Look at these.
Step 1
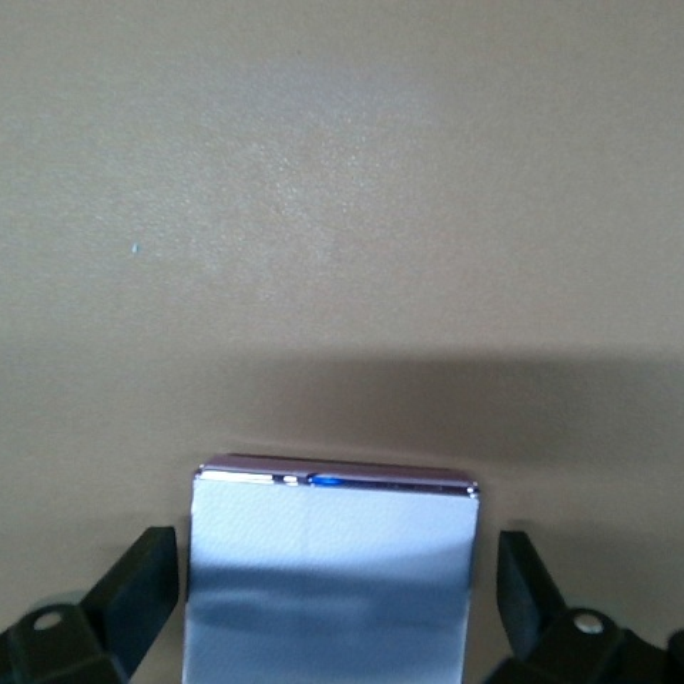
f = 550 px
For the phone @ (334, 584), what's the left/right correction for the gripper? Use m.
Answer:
0.001 to the left
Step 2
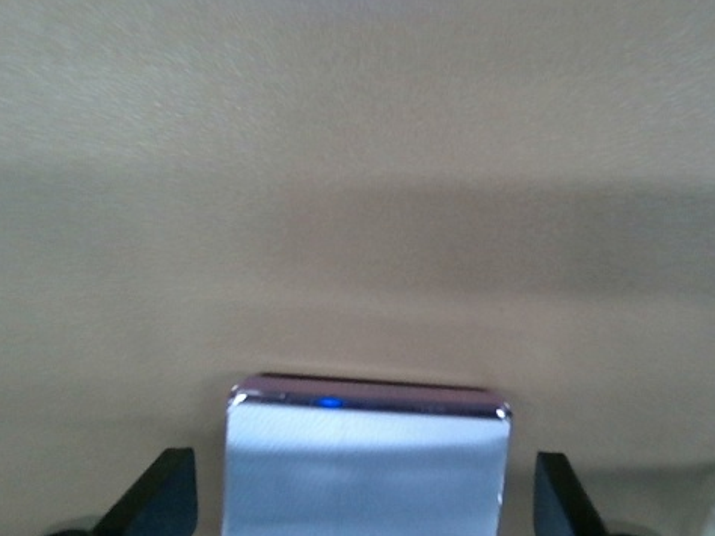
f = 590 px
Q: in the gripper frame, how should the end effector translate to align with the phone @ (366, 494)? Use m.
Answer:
0.001 to the left; 0.004 down
